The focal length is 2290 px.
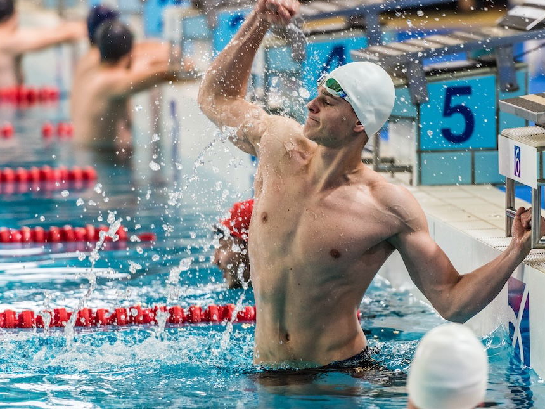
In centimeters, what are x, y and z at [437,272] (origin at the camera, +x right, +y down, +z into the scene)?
(52, 22, 724)

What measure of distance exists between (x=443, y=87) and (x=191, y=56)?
6654 mm

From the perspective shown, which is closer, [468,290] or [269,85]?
[468,290]

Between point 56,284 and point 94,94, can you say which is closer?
point 56,284

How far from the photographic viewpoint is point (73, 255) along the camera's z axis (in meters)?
12.2

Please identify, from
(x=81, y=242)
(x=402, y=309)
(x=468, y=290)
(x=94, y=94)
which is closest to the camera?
(x=468, y=290)

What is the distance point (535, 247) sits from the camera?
812 centimetres

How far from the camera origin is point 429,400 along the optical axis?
3.97m

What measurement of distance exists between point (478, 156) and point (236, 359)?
3517 mm

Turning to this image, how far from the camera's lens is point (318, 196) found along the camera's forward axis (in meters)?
7.49

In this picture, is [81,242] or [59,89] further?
[59,89]

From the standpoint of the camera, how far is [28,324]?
955 cm

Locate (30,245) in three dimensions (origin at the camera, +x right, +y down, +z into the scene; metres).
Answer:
(-1.33, 0.22, 12.63)

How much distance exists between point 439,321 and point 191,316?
107 cm

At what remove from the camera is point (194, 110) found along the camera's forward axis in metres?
16.3

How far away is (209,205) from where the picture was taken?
14656 millimetres

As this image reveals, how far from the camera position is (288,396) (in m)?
7.46

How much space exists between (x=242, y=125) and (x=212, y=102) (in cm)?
25

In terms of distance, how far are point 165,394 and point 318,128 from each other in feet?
3.70

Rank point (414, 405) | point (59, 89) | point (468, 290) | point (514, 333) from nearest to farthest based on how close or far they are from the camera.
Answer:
point (414, 405), point (468, 290), point (514, 333), point (59, 89)

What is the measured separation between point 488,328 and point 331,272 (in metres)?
1.86

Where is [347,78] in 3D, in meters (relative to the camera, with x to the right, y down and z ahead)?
(0.24, -0.40, 7.19)

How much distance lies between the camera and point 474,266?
923cm
